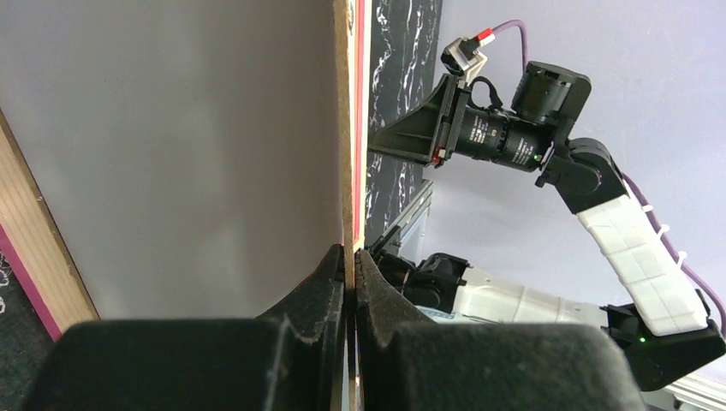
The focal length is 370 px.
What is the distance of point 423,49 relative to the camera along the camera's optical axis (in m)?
0.58

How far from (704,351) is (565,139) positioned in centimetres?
28.0

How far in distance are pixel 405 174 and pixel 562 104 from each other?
0.30 m

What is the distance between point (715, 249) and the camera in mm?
631

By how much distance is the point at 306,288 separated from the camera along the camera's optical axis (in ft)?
0.32

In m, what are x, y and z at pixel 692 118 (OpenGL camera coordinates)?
(0.521, 0.141, -0.567)

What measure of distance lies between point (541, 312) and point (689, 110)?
0.40m

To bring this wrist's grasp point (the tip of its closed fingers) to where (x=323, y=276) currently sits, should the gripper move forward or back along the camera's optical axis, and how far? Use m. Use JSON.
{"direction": "back", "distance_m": 0.042}

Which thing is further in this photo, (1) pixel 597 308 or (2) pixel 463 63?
(1) pixel 597 308

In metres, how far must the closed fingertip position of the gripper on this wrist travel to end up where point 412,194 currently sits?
0.60

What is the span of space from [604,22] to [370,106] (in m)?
0.41

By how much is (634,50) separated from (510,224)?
375 mm

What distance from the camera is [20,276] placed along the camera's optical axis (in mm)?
171

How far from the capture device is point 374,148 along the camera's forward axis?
43.7 centimetres

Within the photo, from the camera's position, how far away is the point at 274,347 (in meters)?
0.03

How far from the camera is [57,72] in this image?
157 mm

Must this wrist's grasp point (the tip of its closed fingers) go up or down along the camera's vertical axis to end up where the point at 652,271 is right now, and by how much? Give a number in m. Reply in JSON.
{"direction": "down", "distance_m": 0.052}

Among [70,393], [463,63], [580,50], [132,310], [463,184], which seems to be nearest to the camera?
[70,393]

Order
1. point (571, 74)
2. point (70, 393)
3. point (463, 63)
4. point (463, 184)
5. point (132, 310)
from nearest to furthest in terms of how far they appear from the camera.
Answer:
1. point (70, 393)
2. point (132, 310)
3. point (571, 74)
4. point (463, 63)
5. point (463, 184)

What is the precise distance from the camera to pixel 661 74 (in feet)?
1.84

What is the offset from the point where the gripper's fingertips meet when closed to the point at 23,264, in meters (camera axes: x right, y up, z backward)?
(-0.153, -0.008, -0.021)

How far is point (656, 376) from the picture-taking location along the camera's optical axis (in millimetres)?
439

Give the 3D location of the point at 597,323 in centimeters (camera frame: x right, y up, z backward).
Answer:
(31.7, -15.0, -48.2)

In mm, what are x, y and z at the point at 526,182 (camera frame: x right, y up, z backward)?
(341, 53, -737)

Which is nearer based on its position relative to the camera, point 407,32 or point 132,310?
point 132,310

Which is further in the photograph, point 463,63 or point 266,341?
point 463,63

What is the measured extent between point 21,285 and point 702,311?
599 millimetres
